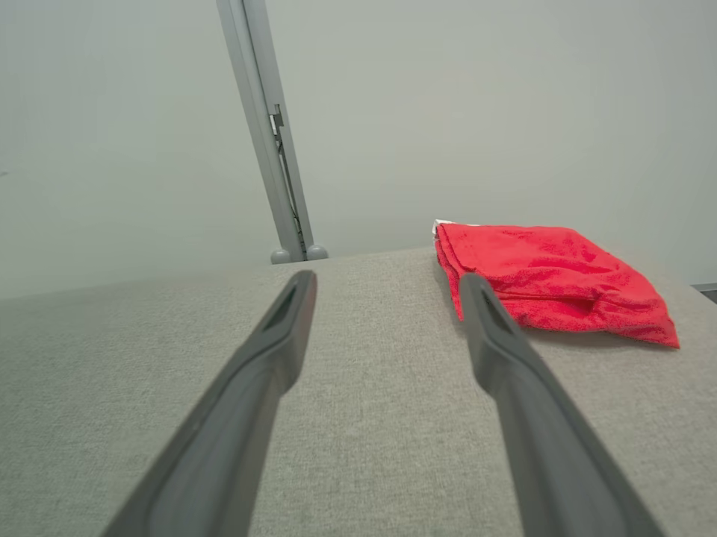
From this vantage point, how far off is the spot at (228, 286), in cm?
around 38.6cm
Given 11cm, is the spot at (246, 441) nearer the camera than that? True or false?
true
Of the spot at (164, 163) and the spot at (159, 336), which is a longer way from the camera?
the spot at (164, 163)
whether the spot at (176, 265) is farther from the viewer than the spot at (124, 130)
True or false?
true
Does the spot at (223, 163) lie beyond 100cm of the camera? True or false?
false
